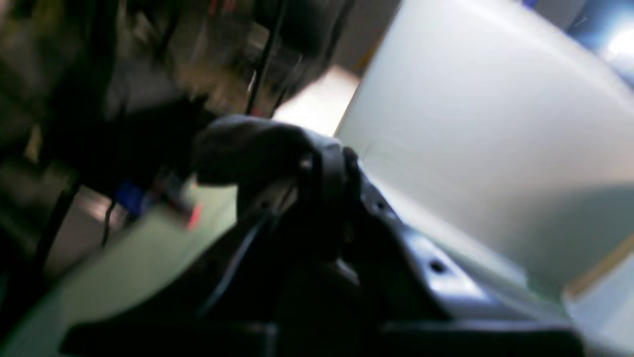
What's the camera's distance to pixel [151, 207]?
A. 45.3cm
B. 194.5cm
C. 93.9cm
A. 45.3cm
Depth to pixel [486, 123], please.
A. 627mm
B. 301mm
A. 627mm
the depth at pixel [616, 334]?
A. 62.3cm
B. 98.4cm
A. 62.3cm
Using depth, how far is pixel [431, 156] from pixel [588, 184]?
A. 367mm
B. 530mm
A. 367mm
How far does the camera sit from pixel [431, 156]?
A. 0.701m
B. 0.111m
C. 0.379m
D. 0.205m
A. 0.701m
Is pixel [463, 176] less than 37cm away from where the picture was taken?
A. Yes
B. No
B. No
